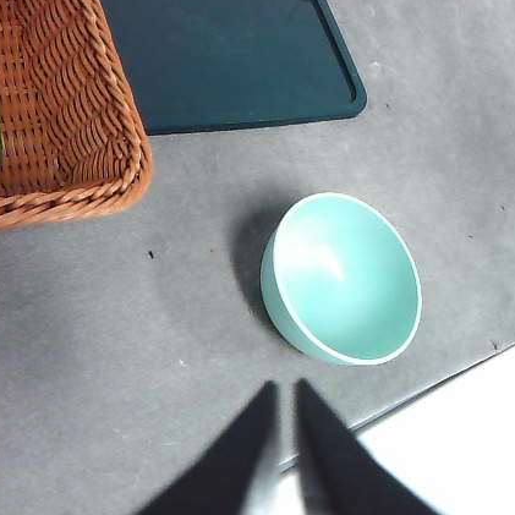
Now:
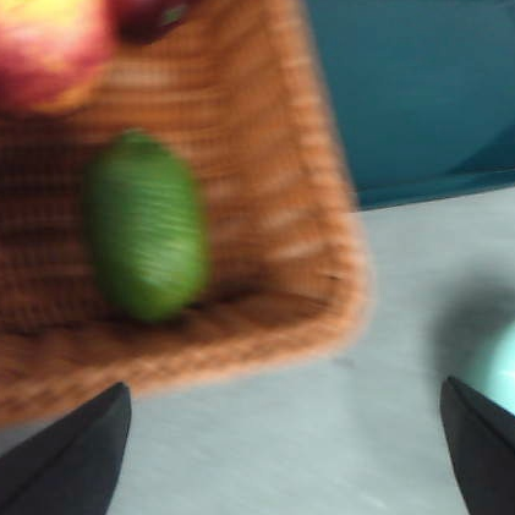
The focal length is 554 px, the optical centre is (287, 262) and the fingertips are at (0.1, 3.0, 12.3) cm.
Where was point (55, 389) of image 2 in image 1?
out of view
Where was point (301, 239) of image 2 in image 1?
[93, 132]
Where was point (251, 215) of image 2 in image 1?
[49, 123]
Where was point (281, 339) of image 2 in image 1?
[79, 196]
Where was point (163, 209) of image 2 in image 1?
out of view
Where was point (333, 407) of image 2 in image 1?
[140, 289]
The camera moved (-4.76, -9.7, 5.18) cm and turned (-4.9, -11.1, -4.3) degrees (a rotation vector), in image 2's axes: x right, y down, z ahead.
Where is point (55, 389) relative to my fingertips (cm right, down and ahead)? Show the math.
In image 1: out of view, so can't triangulate
Depth ≈ 20.8 cm
Right of the camera = (x − centre x) × depth / focal length = (55 − 287) × 20.8 / 554 = -8.7 cm
Down from the camera = (y − centre y) × depth / focal length = (389 − 262) × 20.8 / 554 = 4.8 cm
From the fingertips = (right, down, depth) − fingertips = (-8.7, 4.8, 20.8) − (0.1, 3.0, 12.3) = (-8.8, 1.8, 8.5) cm
Would closing now pinch that exact spot? no
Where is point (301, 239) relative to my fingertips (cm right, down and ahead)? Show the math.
In image 1: (93, 132)
Lens distortion: small
Without the rotation = (93, 132) rotated by (4.9, 11.1, 4.3) degrees = (216, 78)
Parallax in y = 78 − 239 = -161 px
Pixels from centre = 78 − 262 = -184 px
Depth = (focal length × move down − pixels from centre × move ahead) / parallax = (554 × (-9.7) − (-184) × 5.18) / (-161) = (-5373.8 − (-953.12)) / (-161) = -4420.68 / (-161) = 27.5 cm
Right of the camera = (x − centre x) × depth / focal length = (301 − 287) × 27.5 / 554 = 0.7 cm
Down from the camera = (y − centre y) × depth / focal length = (239 − 262) × 27.5 / 554 = -1.1 cm
From the fingertips = (right, down, depth) − fingertips = (0.7, -1.1, 27.5) − (0.1, 3.0, 12.3) = (0.6, -4.1, 15.2) cm
Would closing now pinch that exact spot? no
